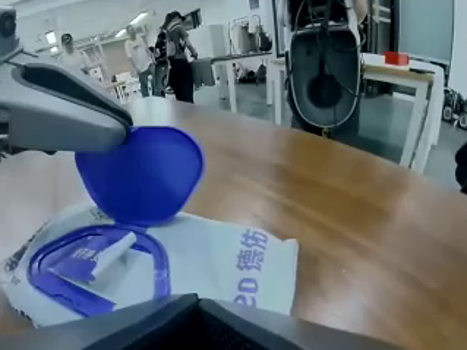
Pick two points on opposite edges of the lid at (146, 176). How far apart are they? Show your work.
Physical size: about 7.0 cm
Edges: (128, 135), (166, 220)
Size in pixels = sqrt((166 - 128)^2 + (220 - 135)^2) = 93 px
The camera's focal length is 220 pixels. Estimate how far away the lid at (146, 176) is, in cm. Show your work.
Distance from the camera = focal length * physical size / size in pixels = 220 * 7.0 / 93 = 16.6 cm
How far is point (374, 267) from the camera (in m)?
0.128
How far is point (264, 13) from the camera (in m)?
3.404
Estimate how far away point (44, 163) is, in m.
0.422
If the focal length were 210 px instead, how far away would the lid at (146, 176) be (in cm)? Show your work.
Distance from the camera = focal length * physical size / size in pixels = 210 * 7.0 / 93 = 15.8 cm
